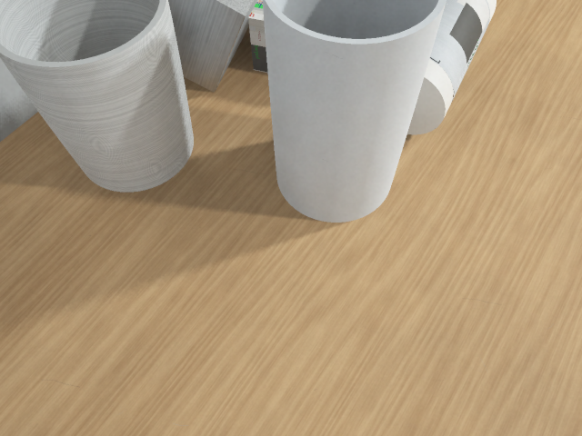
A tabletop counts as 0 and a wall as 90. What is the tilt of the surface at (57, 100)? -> about 88°
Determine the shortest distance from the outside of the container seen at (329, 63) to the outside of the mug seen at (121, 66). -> about 5.0 centimetres
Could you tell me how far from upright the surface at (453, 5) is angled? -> about 84°
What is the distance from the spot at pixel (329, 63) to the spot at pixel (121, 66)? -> about 9.8 centimetres
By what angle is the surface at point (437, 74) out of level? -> about 32°
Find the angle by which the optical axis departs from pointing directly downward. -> about 31°
